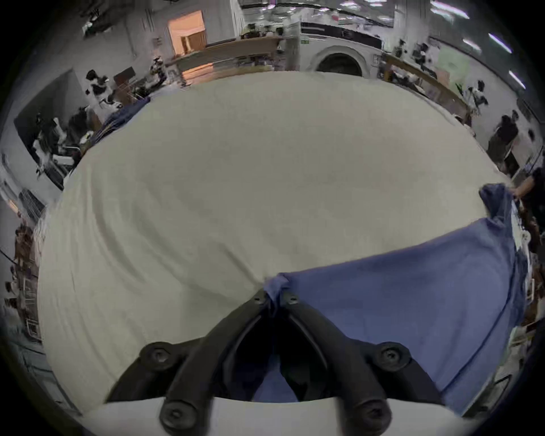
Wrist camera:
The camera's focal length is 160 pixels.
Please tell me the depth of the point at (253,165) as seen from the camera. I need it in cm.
I'd say 17.7 cm.
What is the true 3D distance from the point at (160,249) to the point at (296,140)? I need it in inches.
Somewhere around 8.2 in.
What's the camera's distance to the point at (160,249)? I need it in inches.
Its depth is about 5.5 in.
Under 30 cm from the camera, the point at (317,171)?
yes
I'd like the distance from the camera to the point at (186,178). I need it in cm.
I'd estimate 17.4 cm.
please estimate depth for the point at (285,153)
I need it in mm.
Estimated at 185 mm.
